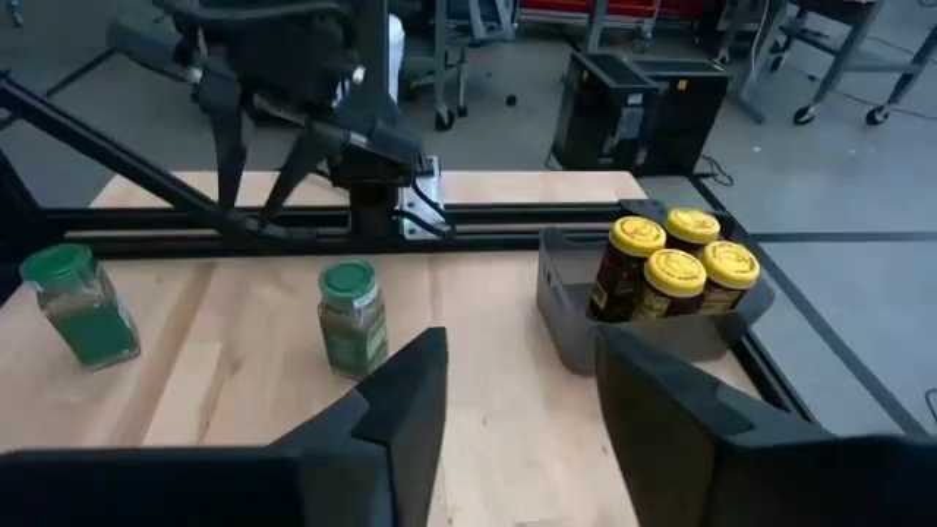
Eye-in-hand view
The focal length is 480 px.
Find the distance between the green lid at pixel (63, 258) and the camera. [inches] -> Maybe 14.4 inches.
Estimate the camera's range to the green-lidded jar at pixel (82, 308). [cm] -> Roughly 37.3 centimeters from the viewpoint.
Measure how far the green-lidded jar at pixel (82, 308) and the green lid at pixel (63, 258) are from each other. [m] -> Straight line: 0.041 meters.
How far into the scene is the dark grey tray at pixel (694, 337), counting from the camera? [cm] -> Roughly 42.9 centimeters from the viewpoint.
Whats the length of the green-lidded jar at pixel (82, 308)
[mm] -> I'd put the green-lidded jar at pixel (82, 308) at 111 millimeters.
